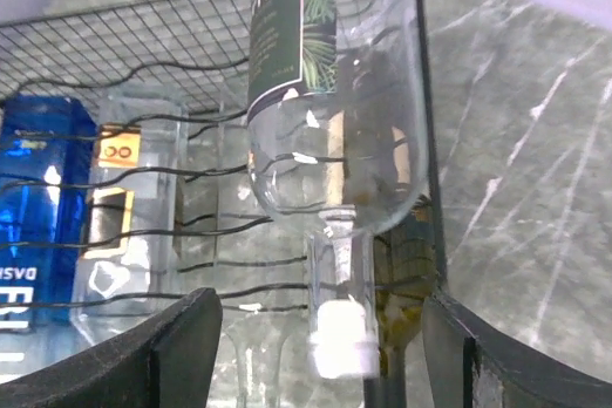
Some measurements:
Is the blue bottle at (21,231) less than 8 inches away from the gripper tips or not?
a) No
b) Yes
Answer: a) No
